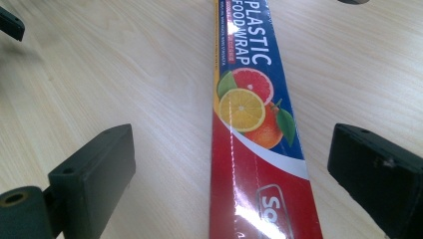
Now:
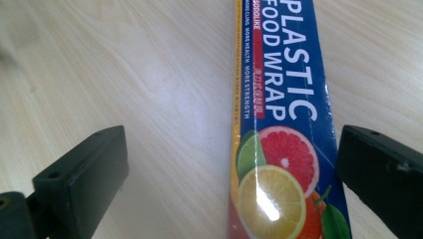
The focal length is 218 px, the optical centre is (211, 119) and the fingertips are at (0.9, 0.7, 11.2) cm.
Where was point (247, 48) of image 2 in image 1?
[223, 27]
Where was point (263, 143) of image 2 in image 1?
[234, 77]
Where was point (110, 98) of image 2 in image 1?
[117, 82]
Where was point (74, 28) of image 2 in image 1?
[86, 36]
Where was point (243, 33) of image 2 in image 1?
[220, 20]
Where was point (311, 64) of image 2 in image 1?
[267, 35]
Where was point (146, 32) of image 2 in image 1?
[145, 36]
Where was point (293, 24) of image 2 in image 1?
[254, 14]
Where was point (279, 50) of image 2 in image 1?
[245, 28]
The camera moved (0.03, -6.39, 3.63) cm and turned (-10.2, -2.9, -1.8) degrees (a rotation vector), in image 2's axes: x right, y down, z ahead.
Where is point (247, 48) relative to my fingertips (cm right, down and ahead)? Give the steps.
Same point in image 1: (223, 27)
Lens distortion: small
Without the rotation = (223, 27) rotated by (10.2, 2.9, 1.8) degrees = (240, -23)
Disparity in y = -23 − 48 = -71 px
Pixels from centre = -23 − 119 = -142 px
Depth = (focal length × move down − pixels from centre × move ahead) / disparity = (218 × (-6.39) − (-142) × 3.63) / (-71) = (-1393.02 − (-515.46)) / (-71) = -877.56 / (-71) = 12.4 cm
Right of the camera = (x − centre x) × depth / focal length = (247 − 211) × 12.4 / 218 = 2.0 cm
Down from the camera = (y − centre y) × depth / focal length = (48 − 119) × 12.4 / 218 = -4.0 cm
Offset = (right, down, depth) − fingertips = (2.0, -4.0, 12.4) − (0.9, 0.7, 11.2) = (1.1, -4.7, 1.2) cm
Between the fingers? no
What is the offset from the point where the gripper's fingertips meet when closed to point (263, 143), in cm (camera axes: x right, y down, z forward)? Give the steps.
Same point in image 1: (234, 77)
Lens distortion: small
Without the rotation = (234, 77) rotated by (10.2, 2.9, 1.8) degrees = (249, 35)
Disparity in y = 35 − 143 = -108 px
Pixels from centre = 35 − 119 = -84 px
Depth = (focal length × move down − pixels from centre × move ahead) / disparity = (218 × (-6.39) − (-84) × 3.63) / (-108) = (-1393.02 − (-304.92)) / (-108) = -1088.1 / (-108) = 10.1 cm
Right of the camera = (x − centre x) × depth / focal length = (263 − 211) × 10.1 / 218 = 2.4 cm
Down from the camera = (y − centre y) × depth / focal length = (143 − 119) × 10.1 / 218 = 1.1 cm
Offset = (right, down, depth) − fingertips = (2.4, 1.1, 10.1) − (0.9, 0.7, 11.2) = (1.5, 0.4, -1.1) cm
Between the fingers? yes
